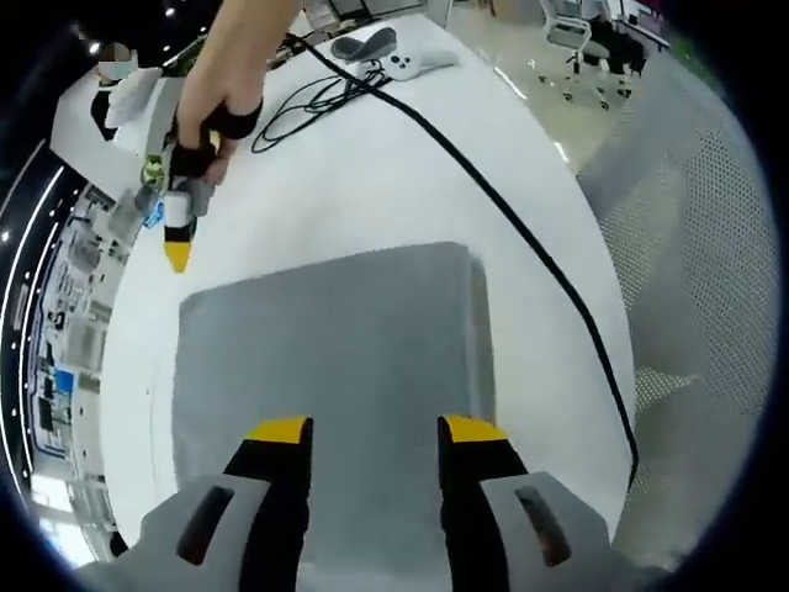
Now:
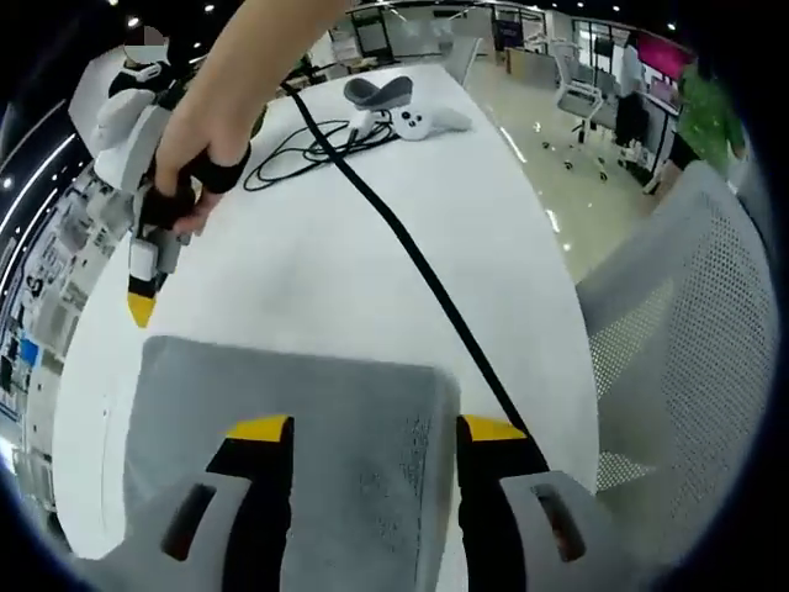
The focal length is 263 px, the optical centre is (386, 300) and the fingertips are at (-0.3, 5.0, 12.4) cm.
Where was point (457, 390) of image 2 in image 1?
[482, 269]
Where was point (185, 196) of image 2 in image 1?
[206, 149]
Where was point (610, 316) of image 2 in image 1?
[611, 197]
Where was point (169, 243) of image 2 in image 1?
[199, 189]
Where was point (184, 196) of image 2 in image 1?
[205, 149]
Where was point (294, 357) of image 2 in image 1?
[326, 263]
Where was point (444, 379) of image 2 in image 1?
[469, 257]
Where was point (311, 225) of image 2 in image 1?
[323, 163]
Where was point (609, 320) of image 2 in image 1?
[611, 202]
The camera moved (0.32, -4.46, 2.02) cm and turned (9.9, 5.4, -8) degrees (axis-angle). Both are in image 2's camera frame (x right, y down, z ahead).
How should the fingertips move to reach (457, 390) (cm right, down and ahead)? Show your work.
In image 1: (482, 269)
Lens distortion: too large to triangulate
Depth by eye ≈ 16.8 cm
Right of the camera ≈ 4.9 cm
Down from the camera ≈ 6.2 cm
From the fingertips = (right, down, depth) − fingertips = (4.9, 6.2, 16.8) − (-0.3, 5.0, 12.4) = (5.2, 1.2, 4.4) cm
Is that point where the fingertips would close? no
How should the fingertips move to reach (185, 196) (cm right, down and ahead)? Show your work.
In image 1: (206, 149)
Lens distortion: too large to triangulate
Depth by eye ≈ 14.3 cm
Right of the camera ≈ -15.2 cm
Down from the camera ≈ -7.8 cm
From the fingertips = (right, down, depth) − fingertips = (-15.2, -7.8, 14.3) − (-0.3, 5.0, 12.4) = (-14.9, -12.8, 1.9) cm
Is that point where the fingertips would close? no
